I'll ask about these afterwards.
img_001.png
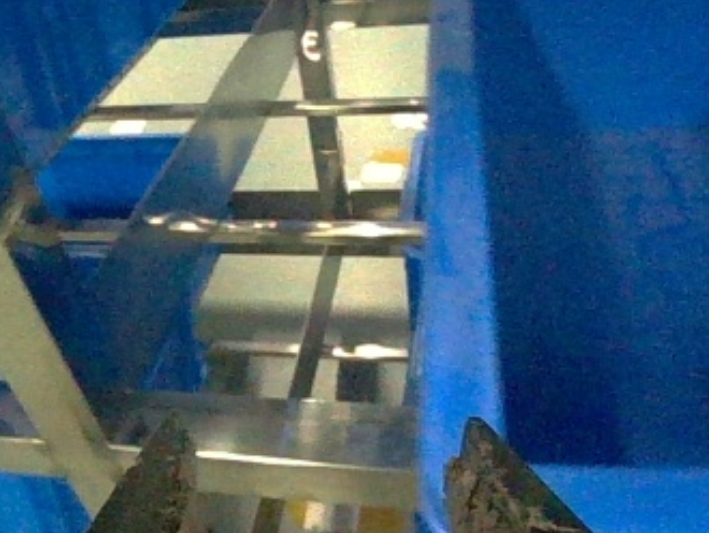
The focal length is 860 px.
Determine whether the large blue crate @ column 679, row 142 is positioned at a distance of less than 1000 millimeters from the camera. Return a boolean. True
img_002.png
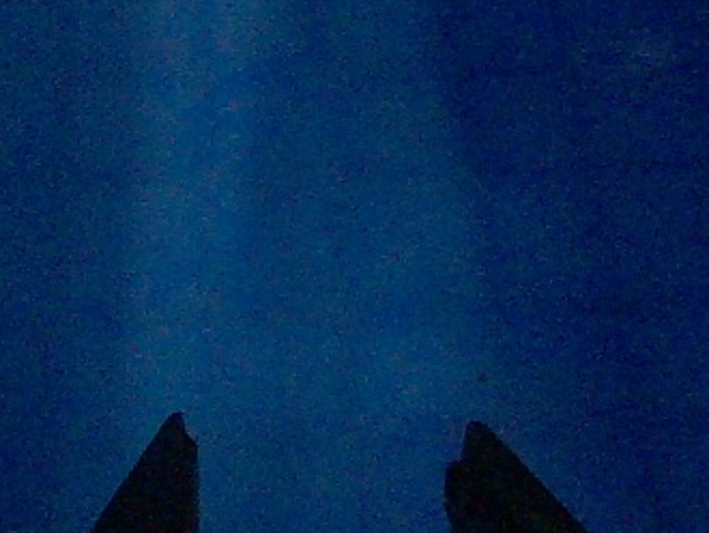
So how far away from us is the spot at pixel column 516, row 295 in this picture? 222 millimeters
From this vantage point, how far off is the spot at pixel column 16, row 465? 188 millimeters
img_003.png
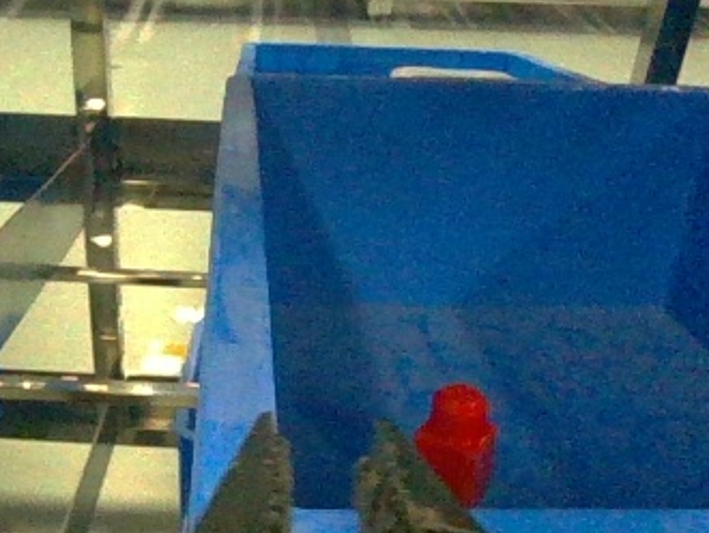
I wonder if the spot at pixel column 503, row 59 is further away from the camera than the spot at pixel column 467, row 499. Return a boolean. True
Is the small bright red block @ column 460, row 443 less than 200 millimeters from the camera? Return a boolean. False
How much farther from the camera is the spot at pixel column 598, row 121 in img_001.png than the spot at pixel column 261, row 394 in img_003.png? 419 millimeters
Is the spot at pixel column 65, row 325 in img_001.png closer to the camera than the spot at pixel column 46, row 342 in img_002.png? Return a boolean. False
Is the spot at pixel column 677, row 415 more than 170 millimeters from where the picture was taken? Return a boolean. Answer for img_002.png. True
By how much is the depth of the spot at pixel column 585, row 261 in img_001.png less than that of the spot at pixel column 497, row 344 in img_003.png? 90 millimeters
